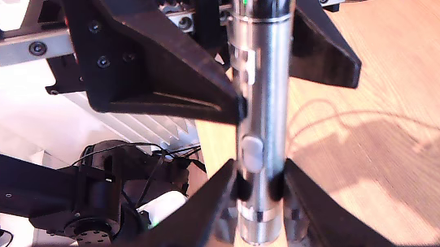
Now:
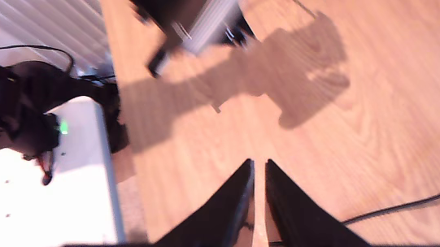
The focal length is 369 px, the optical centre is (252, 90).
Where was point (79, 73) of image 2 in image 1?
[152, 149]
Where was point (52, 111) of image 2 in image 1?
[145, 208]
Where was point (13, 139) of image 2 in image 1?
[112, 240]
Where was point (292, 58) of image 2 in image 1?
[398, 155]
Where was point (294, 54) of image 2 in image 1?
[399, 151]
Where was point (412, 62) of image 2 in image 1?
out of view
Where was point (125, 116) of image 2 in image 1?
hidden
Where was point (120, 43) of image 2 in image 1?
[209, 135]
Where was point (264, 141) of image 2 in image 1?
out of view
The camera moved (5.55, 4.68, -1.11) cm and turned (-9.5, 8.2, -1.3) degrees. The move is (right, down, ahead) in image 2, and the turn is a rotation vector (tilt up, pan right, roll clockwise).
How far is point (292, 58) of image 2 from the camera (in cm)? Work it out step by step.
Same point in image 1: (398, 155)
Lens distortion: small
With the camera's turn undone = (398, 155) rotated by (9.5, -8.2, 1.3) degrees = (337, 94)
Disparity in x = 337 - 292 = 45 px
Pixels from centre = 337 - 252 = 85 px
Depth = (focal length * move right - pixels from centre * move ahead) / disparity = (369 * 5.55 - 85 * (-1.11)) / 45 = (2047.95 - (-94.35)) / 45 = 2142.3 / 45 = 47.6 cm
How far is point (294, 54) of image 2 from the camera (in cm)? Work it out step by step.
Same point in image 1: (399, 151)
Lens distortion: small
With the camera's turn undone = (399, 151) rotated by (9.5, -8.2, 1.3) degrees = (338, 90)
Disparity in x = 338 - 294 = 44 px
Pixels from centre = 338 - 252 = 86 px
Depth = (focal length * move right - pixels from centre * move ahead) / disparity = (369 * 5.55 - 86 * (-1.11)) / 44 = (2047.95 - (-95.46)) / 44 = 2143.41 / 44 = 48.7 cm
